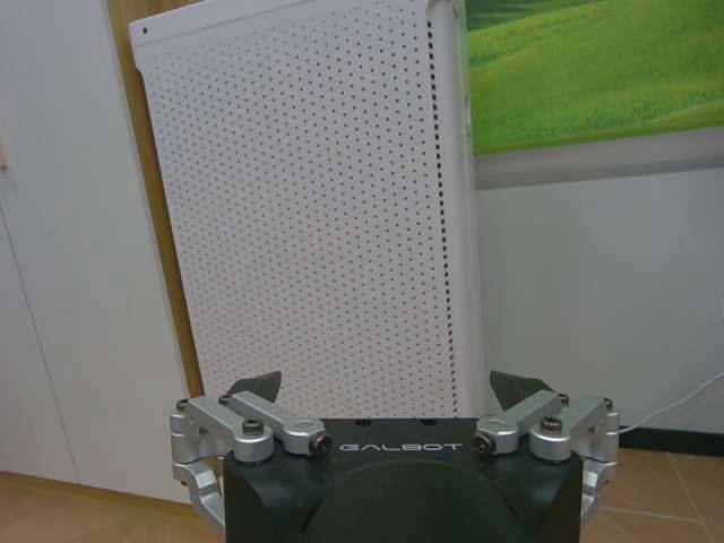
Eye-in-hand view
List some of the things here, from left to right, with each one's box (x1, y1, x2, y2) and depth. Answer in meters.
- white perforated metal panel: [131, 0, 471, 416]; 0.728 m
- green landscape picture: [467, 0, 724, 154]; 1.012 m

